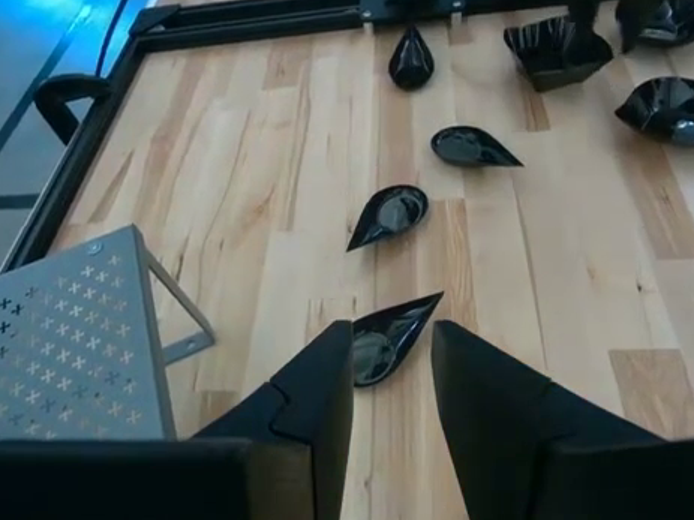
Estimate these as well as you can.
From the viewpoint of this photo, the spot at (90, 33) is 259.8 centimetres away.
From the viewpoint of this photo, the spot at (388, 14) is 58.8 centimetres away.
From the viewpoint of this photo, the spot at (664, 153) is 42.6 centimetres away.
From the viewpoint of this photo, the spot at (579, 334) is 34.5 centimetres away.
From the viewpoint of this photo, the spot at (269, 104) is 55.5 centimetres away.
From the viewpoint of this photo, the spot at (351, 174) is 47.1 centimetres away.
